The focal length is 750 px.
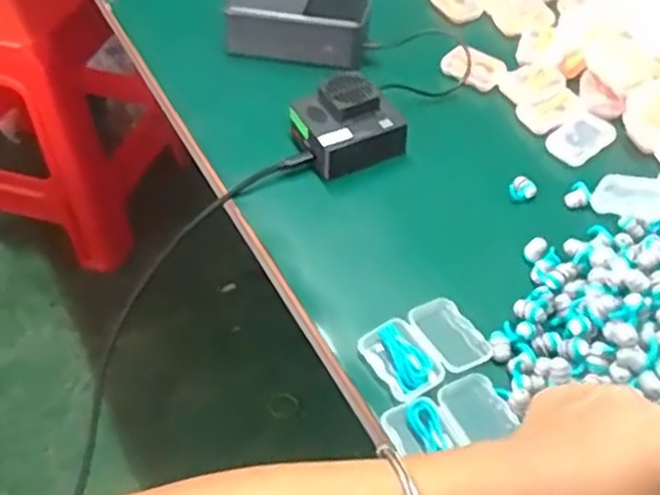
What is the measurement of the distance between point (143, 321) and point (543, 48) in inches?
37.44

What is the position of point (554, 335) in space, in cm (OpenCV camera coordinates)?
(14.7, 5.8, 49.8)

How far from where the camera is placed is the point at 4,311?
1.48 m

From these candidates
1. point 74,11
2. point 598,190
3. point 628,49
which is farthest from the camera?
point 74,11

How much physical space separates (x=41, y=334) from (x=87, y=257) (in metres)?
0.18

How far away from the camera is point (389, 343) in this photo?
495 mm

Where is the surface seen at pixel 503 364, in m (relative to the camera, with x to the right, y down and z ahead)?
(0.113, 0.076, 0.491)

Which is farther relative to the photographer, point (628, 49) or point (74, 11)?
point (74, 11)

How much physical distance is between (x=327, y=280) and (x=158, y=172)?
105.2 cm

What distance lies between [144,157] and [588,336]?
120.3 cm

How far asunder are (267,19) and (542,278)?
34.9cm

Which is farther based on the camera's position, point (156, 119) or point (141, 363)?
point (156, 119)

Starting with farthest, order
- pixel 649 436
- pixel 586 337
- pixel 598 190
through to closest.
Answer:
pixel 598 190 → pixel 586 337 → pixel 649 436

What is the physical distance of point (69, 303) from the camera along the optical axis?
4.925 ft

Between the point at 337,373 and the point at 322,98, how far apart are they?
9.62 inches

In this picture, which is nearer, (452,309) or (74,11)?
(452,309)

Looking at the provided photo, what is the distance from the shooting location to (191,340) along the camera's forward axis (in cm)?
141.2

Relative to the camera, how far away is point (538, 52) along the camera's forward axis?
701mm

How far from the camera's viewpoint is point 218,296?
1.43m

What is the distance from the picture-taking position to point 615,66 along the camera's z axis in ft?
2.15

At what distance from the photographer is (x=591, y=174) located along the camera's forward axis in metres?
0.62

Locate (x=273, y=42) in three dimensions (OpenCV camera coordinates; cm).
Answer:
(-5.3, -19.5, 71.6)

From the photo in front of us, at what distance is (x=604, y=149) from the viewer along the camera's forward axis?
0.63m
